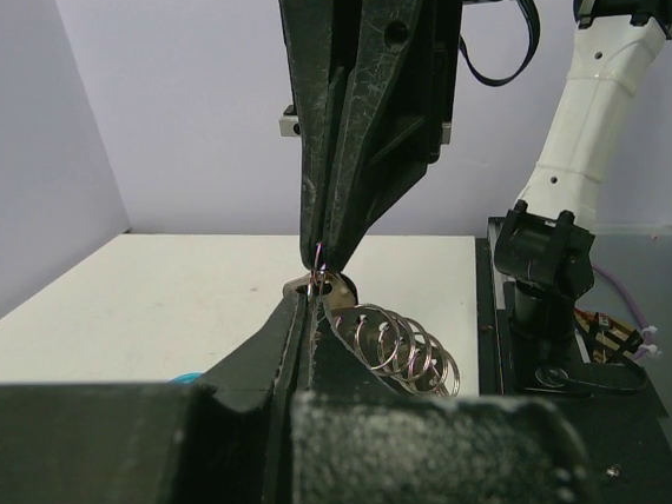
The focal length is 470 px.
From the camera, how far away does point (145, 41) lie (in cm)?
79.7

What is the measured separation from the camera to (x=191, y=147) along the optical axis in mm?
875

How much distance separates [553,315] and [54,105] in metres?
0.854

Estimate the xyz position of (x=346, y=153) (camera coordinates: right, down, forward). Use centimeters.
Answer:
(0.3, -3.3, 15.8)

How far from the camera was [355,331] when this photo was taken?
0.528 feet

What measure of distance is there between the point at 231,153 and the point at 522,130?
0.504 m

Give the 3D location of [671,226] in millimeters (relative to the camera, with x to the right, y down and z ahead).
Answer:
(520, -39, 726)

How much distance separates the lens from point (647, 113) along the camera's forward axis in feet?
2.184

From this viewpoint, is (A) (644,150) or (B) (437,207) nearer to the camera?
(A) (644,150)

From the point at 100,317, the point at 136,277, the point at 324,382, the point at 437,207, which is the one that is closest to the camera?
the point at 324,382

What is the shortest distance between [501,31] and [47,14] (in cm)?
75.1

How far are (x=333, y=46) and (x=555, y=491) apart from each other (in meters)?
0.158

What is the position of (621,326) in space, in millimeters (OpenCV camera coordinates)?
(329, 86, 539)

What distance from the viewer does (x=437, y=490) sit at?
0.030 m

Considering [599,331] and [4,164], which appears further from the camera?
[4,164]

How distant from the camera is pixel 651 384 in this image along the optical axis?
459mm

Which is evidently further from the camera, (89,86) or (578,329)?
(89,86)

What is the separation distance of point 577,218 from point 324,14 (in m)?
0.369

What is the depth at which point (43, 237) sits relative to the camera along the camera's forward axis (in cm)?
77.8

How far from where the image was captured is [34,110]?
0.758m

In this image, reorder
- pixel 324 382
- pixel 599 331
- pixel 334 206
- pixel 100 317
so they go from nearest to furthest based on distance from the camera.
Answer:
pixel 324 382 → pixel 334 206 → pixel 599 331 → pixel 100 317

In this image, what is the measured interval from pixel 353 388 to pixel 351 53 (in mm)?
129

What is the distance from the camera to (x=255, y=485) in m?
0.059
